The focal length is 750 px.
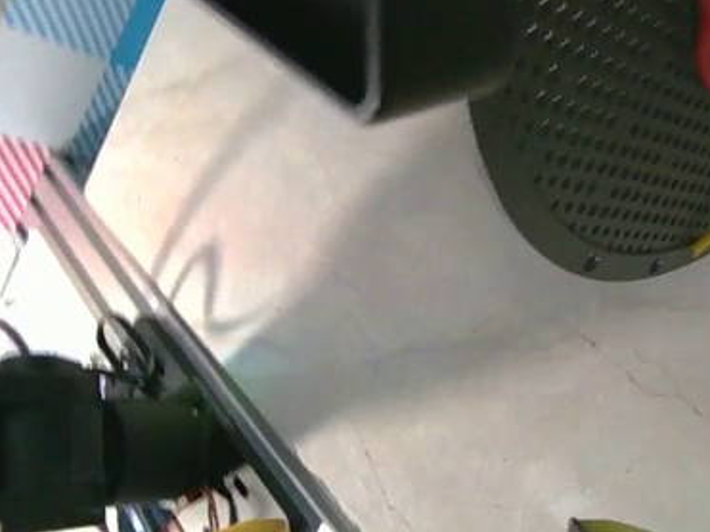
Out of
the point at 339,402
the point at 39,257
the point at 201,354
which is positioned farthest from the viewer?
the point at 39,257

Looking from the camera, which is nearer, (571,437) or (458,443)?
(571,437)

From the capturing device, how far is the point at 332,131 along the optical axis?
17.20 inches

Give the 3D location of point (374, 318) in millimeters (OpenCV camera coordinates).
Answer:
(11, 28, 396)

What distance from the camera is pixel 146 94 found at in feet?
1.886

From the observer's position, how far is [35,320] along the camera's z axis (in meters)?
0.640

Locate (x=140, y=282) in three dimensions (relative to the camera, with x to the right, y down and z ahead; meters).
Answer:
(-0.151, 0.012, 0.548)

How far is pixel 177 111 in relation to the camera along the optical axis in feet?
1.785

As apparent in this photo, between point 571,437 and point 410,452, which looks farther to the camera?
point 410,452

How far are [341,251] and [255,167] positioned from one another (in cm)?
9.7

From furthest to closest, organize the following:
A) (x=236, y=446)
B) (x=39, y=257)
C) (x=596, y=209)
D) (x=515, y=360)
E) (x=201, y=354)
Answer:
(x=39, y=257)
(x=201, y=354)
(x=236, y=446)
(x=515, y=360)
(x=596, y=209)

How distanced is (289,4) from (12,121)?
641 millimetres

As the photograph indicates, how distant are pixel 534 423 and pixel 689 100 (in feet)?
0.679

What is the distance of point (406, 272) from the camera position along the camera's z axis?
1.263 feet

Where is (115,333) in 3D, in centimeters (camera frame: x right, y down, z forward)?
(-17.0, 4.9, 55.2)

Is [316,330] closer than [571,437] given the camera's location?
No

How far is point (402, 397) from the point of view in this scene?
376 mm

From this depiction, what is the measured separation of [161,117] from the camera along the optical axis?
0.557 metres

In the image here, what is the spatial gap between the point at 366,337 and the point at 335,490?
8.2 centimetres

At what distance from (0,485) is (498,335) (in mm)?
234

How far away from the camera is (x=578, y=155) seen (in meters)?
0.136

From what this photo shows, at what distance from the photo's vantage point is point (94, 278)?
1.922ft
